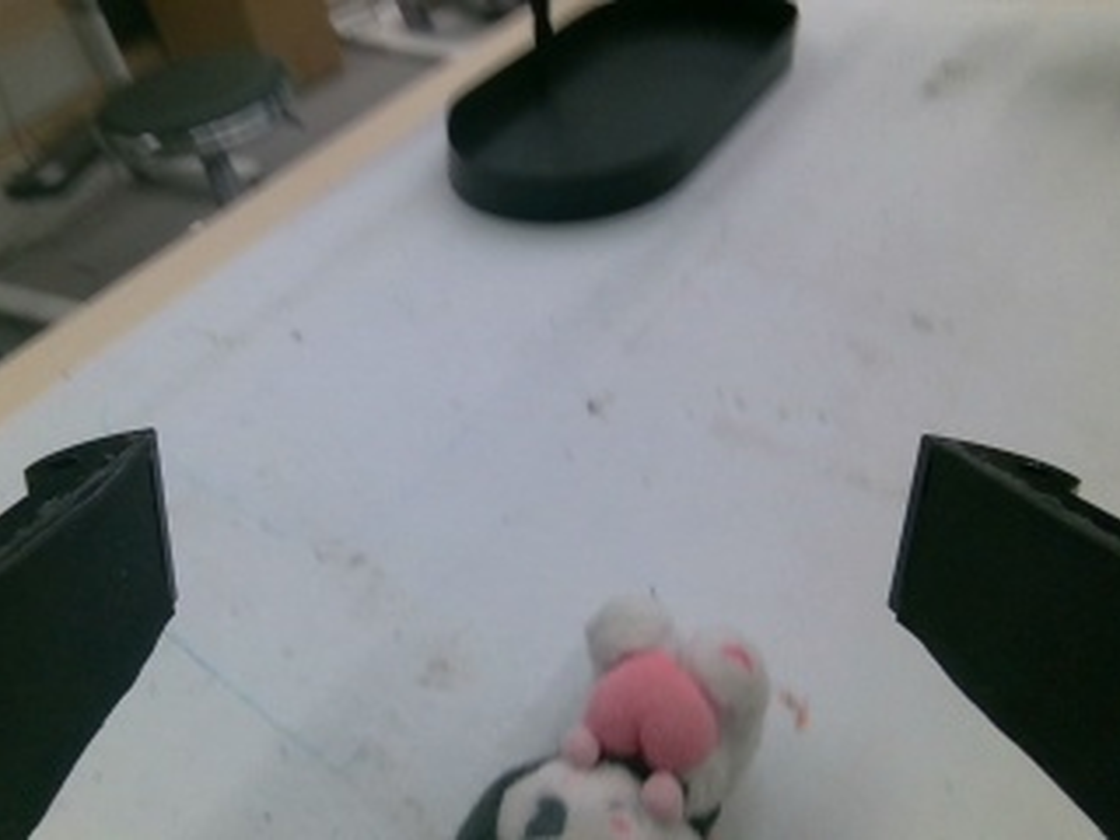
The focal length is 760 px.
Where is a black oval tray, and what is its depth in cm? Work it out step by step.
Pixel: (593, 124)
Opposite edges: (453, 110), (747, 110)
Size in the image = 747 - 453 = 294 px
True size: about 17.6 cm
Depth = focal length * true size / size in the image = 760 * 17.6 / 294 = 45.5 cm
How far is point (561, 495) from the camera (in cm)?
28.4
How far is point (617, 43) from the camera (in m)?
0.57
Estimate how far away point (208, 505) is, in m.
0.31
